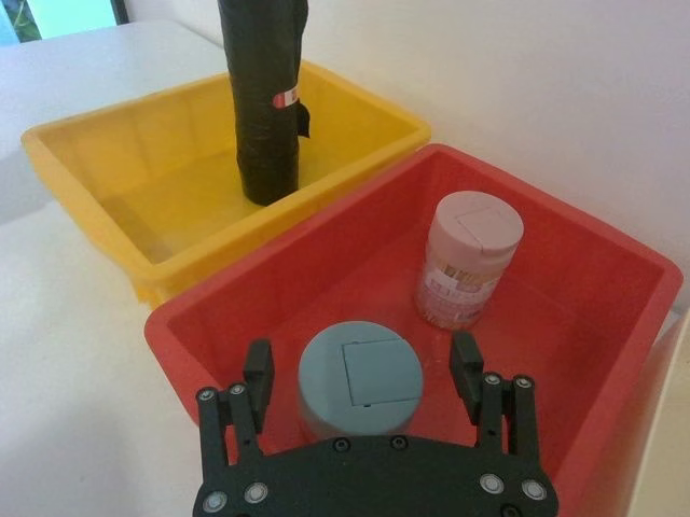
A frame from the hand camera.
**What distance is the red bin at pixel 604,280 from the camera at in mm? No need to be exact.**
It's 269 mm away.

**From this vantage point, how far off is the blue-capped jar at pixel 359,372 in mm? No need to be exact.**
About 166 mm.

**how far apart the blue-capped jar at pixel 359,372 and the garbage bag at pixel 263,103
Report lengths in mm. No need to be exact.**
The distance is about 204 mm.

